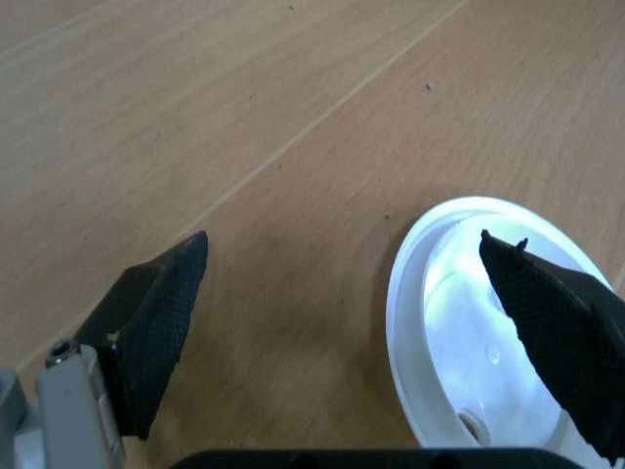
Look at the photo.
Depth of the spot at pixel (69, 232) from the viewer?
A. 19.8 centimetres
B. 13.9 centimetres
B. 13.9 centimetres
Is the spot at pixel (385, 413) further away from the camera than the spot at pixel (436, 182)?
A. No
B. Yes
A. No
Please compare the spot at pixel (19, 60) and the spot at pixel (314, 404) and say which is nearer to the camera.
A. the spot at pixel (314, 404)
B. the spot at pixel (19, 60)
A. the spot at pixel (314, 404)
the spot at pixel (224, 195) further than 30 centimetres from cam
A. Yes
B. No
B. No
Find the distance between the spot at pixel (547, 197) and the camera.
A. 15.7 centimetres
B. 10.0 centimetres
A. 15.7 centimetres
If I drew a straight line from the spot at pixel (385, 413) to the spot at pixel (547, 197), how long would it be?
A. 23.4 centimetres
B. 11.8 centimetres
B. 11.8 centimetres
